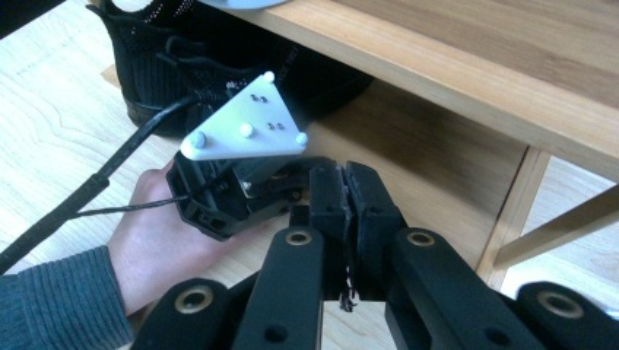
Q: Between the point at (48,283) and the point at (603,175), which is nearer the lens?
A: the point at (603,175)
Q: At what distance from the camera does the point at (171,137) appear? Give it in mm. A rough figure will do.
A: 320 millimeters
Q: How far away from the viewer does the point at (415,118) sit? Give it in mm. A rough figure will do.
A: 333 millimeters
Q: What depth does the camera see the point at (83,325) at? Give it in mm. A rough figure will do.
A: 191 millimeters
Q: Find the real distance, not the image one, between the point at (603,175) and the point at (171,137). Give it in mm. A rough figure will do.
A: 322 millimeters
